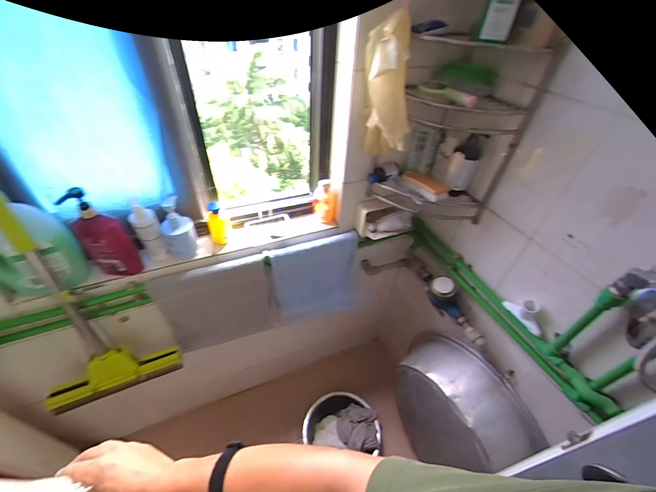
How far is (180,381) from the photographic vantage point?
4.482 feet

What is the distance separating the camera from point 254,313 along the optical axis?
104.4 cm

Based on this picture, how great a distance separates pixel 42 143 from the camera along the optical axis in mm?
630

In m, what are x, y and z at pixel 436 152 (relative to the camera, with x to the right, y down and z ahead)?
(0.331, -0.286, 0.886)

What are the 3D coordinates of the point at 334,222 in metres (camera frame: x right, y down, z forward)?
(0.023, -0.079, 0.976)

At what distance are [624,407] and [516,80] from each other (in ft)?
2.349

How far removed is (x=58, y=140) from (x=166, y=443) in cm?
135.6

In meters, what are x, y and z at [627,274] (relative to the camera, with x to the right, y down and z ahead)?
(0.537, 0.052, 0.520)

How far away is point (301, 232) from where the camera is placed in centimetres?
94.6

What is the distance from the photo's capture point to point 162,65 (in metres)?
0.604

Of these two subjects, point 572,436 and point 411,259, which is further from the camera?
point 411,259

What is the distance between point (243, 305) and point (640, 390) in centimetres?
99.0

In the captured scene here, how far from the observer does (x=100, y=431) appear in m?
1.205

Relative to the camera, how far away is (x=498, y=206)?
1003 millimetres

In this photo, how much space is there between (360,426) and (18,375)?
1.183 m

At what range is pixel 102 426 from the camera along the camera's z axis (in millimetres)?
1211

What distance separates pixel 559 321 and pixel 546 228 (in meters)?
0.234

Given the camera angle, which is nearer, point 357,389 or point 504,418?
point 504,418

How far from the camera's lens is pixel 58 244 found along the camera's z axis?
2.192 feet

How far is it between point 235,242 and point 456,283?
0.736 metres

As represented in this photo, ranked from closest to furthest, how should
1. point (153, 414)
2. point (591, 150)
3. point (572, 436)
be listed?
point (572, 436) < point (591, 150) < point (153, 414)

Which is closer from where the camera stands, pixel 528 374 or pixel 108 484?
pixel 108 484

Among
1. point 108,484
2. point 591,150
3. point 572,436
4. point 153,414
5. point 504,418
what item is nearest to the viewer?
point 108,484
